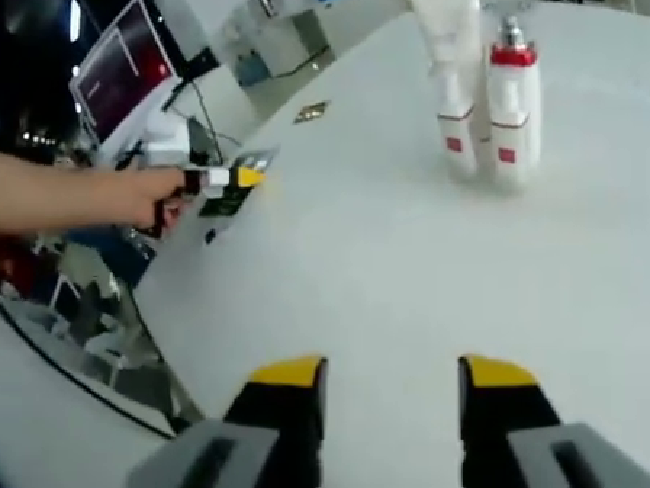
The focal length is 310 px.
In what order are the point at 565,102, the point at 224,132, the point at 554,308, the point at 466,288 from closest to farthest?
1. the point at 554,308
2. the point at 466,288
3. the point at 565,102
4. the point at 224,132

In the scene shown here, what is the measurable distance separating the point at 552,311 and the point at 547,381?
0.053m

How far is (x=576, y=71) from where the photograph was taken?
288mm

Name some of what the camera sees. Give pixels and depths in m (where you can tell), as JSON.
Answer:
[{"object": "sachet", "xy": [219, 199]}, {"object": "red collar", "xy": [512, 55], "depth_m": 0.162}, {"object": "white tube", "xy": [446, 79], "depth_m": 0.201}]

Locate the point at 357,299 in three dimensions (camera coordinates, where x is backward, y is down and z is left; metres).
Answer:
(-0.261, 0.049, -0.028)

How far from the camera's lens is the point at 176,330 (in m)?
0.361

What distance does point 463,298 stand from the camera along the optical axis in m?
0.215

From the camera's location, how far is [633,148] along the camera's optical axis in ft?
0.610

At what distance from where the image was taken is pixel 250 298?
32.7 centimetres

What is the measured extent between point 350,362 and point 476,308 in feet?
0.353

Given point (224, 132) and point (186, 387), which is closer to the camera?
point (186, 387)

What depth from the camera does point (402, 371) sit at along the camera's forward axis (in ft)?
0.680

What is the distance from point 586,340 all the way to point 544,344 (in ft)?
0.108

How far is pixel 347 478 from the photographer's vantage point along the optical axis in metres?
0.176

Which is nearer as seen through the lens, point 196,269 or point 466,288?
point 466,288

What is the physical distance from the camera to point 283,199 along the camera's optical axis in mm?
403

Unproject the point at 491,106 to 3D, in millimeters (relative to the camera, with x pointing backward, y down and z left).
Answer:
(-190, -106, -123)

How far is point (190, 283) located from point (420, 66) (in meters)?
0.537
